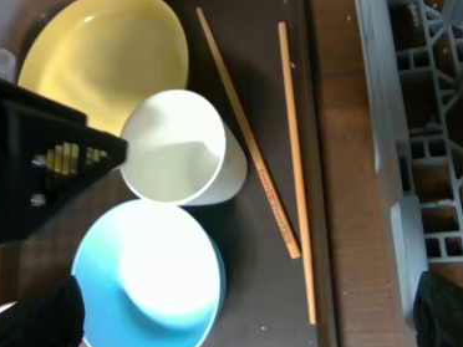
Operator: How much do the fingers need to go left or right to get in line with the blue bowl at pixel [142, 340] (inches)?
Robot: Left 3.0 inches
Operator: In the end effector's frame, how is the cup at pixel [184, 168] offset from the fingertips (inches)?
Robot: Left 1.9 inches, down 2.9 inches, forward 9.1 inches
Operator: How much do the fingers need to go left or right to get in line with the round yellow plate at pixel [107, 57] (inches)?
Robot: Left 5.2 inches
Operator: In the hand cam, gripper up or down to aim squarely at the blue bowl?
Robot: Down
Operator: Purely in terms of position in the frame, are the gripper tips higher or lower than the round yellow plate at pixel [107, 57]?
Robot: Lower
